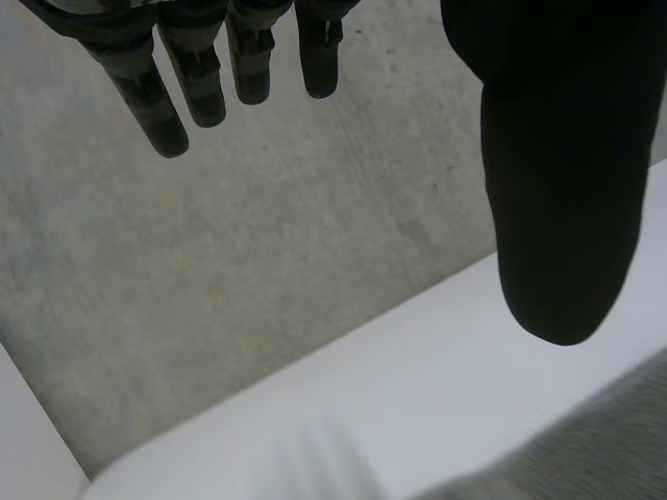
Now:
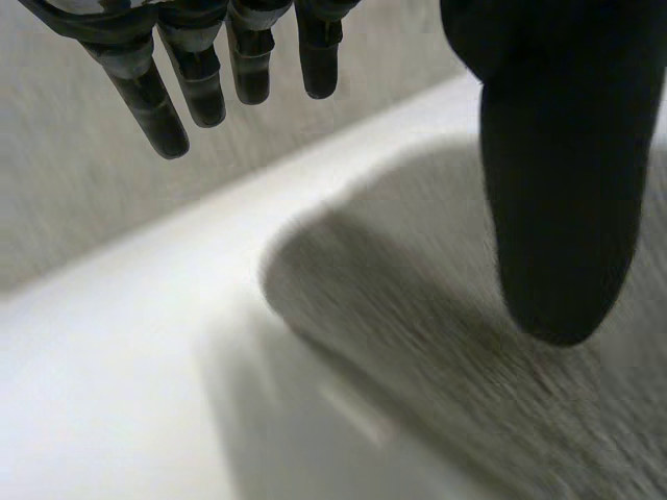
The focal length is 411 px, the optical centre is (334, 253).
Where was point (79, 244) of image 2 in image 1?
[268, 361]
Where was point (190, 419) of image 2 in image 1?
out of view
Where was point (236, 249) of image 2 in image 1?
[439, 376]
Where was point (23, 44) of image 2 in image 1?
[245, 192]
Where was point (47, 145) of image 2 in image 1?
[252, 272]
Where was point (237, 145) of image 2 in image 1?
[408, 264]
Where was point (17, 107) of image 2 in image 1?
[234, 242]
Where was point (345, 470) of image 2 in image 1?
out of view
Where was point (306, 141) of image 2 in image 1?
[471, 257]
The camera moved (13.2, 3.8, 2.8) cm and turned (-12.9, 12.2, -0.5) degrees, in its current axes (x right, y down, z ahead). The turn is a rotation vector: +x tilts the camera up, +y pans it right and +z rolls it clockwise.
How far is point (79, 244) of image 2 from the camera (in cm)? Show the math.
In image 1: (268, 361)
Lens distortion: small
With the camera's turn undone = (268, 361) rotated by (12.9, -12.2, 0.5) degrees = (177, 268)
Parallax in x = 177 - 79 = 98 px
Pixels from centre = 177 - 334 = -157 px
Depth = (focal length * move right - pixels from centre * move ahead) / parallax = (411 * 13.2 - (-157) * 2.8) / 98 = (5425.2 - (-439.6)) / 98 = 5864.8 / 98 = 59.8 cm
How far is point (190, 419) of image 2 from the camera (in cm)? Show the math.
In image 1: out of view, so can't triangulate
Depth by eye ≈ 30.9 cm
